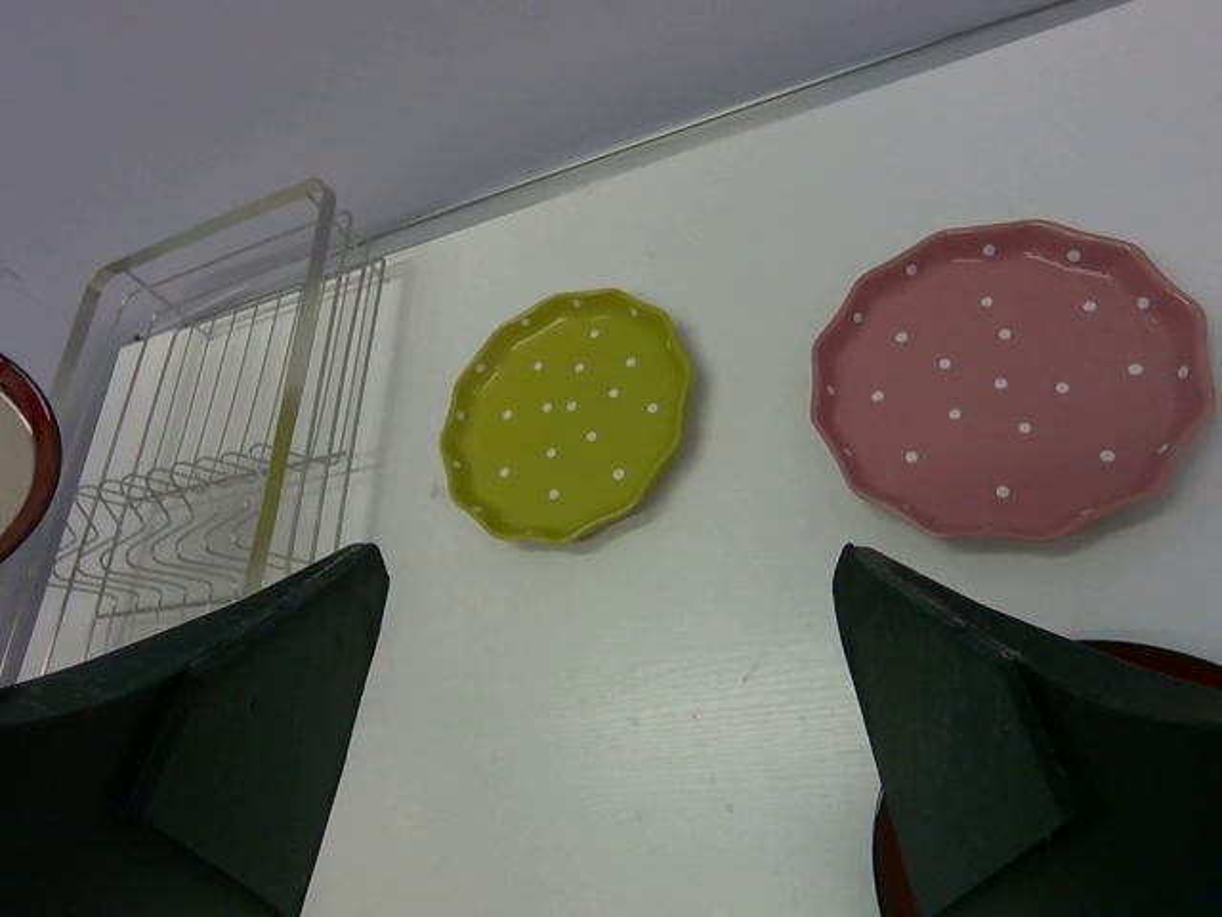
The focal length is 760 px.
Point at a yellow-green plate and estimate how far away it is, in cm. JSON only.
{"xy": [568, 415], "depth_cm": 53.4}
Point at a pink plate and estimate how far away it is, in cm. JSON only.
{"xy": [1012, 383], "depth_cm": 41.1}
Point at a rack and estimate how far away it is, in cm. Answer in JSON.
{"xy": [210, 440], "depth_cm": 71.7}
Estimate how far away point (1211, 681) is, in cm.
32.4
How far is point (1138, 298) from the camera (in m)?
0.397
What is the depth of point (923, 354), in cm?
43.9
